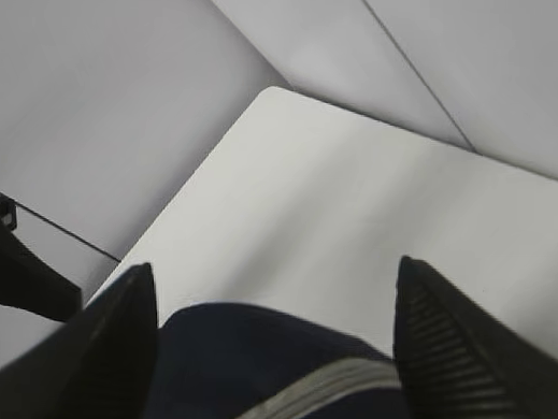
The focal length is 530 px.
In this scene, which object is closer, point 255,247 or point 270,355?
point 270,355

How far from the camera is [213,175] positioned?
0.74 m

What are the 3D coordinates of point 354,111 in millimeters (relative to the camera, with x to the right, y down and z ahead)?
(91, -119, 632)

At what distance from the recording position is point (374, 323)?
41.7cm

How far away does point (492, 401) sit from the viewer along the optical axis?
7.3cm

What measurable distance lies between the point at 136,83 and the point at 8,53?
0.509ft

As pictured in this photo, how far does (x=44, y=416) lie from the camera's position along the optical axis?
67 millimetres

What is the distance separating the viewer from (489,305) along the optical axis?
14.50 inches

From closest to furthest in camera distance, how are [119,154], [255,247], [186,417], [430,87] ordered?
[186,417]
[430,87]
[255,247]
[119,154]

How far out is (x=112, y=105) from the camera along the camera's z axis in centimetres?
71.3

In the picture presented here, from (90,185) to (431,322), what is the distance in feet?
2.33

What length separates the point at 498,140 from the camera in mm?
395

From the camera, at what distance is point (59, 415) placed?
2.79 inches

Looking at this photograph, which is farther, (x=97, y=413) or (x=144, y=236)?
(x=144, y=236)

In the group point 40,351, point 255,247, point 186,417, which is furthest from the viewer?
point 255,247

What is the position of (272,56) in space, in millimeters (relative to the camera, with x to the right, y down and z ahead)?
(-9, -209, 710)

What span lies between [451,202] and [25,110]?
1.741ft

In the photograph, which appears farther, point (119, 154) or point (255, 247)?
point (119, 154)

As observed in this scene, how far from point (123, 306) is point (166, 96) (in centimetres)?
67.9

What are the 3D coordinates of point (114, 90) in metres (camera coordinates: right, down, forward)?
(-0.221, -0.160, 0.706)

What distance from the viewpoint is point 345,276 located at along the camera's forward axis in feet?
1.53

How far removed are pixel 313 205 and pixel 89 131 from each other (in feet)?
1.14

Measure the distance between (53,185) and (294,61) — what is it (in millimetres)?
366
